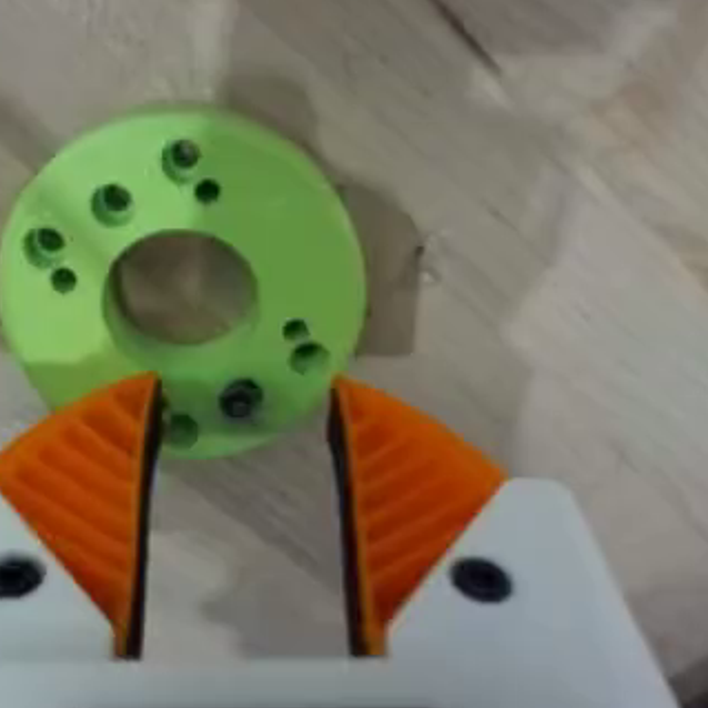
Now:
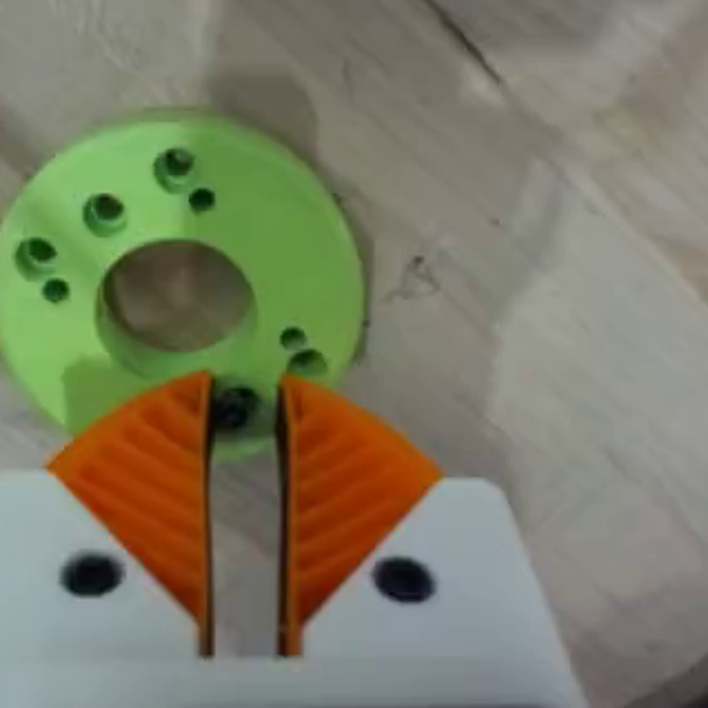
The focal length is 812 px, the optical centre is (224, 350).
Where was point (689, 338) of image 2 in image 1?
[691, 327]
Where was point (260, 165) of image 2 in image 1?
[262, 155]
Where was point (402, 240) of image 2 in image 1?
[404, 231]
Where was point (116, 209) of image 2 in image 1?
[123, 200]
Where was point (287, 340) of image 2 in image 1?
[290, 332]
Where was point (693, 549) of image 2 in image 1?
[699, 540]
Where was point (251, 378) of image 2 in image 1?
[255, 370]
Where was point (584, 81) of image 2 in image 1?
[583, 71]
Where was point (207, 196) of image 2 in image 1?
[213, 187]
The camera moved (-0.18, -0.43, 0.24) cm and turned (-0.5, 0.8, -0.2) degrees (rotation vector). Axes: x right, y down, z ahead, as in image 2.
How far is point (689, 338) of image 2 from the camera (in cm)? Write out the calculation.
Same point in image 1: (691, 327)
Lens distortion: small
Without the rotation = (691, 327) rotated by (0.5, -0.8, 0.2) degrees = (676, 322)
Disparity in y = 322 - 338 = -16 px
Pixels from centre = 322 - 350 = -28 px
Depth = (focal length × move down - pixels from centre × move ahead) / disparity = (812 × (-0.43) - (-28) × 0.24) / (-16) = (-349.16 - (-6.72)) / (-16) = -342.44 / (-16) = 21.4 cm
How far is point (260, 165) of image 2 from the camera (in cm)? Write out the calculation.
Same point in image 1: (262, 155)
Lens distortion: small
Without the rotation = (262, 155) rotated by (0.5, -0.8, 0.2) degrees = (251, 148)
Disparity in y = 148 - 165 = -17 px
Pixels from centre = 148 - 350 = -202 px
Depth = (focal length × move down - pixels from centre × move ahead) / disparity = (812 × (-0.43) - (-202) × 0.24) / (-17) = (-349.16 - (-48.48)) / (-17) = -300.68 / (-17) = 17.7 cm
